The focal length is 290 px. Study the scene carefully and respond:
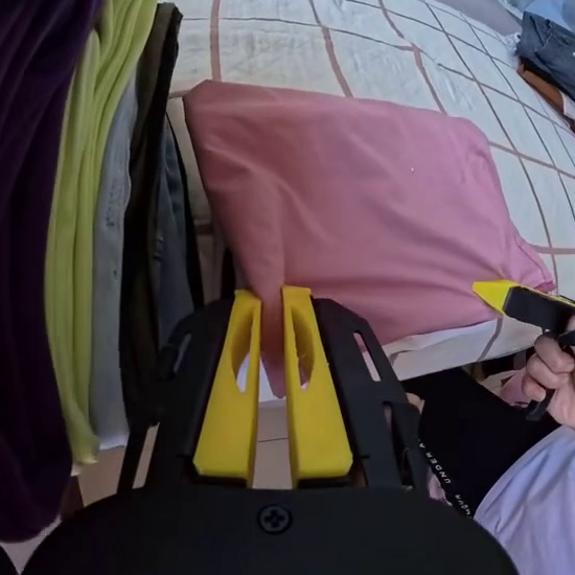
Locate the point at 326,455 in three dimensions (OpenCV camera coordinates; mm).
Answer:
(10, 40, 64)

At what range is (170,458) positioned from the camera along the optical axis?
0.193 feet

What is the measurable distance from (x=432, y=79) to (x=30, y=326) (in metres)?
0.674

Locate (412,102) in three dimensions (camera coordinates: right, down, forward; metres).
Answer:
(0.218, -0.312, 0.420)

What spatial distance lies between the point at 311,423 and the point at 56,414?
0.084 meters

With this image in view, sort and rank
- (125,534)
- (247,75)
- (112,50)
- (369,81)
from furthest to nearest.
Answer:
(369,81) > (247,75) > (112,50) > (125,534)

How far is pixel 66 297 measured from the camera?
0.094m

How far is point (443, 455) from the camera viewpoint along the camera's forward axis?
0.486 metres

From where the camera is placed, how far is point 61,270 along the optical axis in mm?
92

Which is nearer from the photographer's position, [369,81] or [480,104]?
[369,81]

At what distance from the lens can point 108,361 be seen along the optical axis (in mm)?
113

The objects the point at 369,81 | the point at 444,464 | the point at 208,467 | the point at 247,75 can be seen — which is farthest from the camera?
the point at 444,464

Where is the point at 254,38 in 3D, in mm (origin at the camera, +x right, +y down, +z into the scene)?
(-43, -400, 368)

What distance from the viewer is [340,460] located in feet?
0.206

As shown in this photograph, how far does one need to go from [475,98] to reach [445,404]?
0.644 m

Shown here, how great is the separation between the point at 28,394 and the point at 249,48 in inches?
19.67

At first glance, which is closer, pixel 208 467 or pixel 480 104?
pixel 208 467

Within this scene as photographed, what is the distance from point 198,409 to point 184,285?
153mm

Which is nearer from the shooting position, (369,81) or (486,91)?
(369,81)

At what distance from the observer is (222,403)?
7.4 centimetres

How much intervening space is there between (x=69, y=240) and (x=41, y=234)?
0.066ft

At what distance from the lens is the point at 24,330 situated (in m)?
0.070

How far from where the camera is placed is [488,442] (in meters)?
0.454
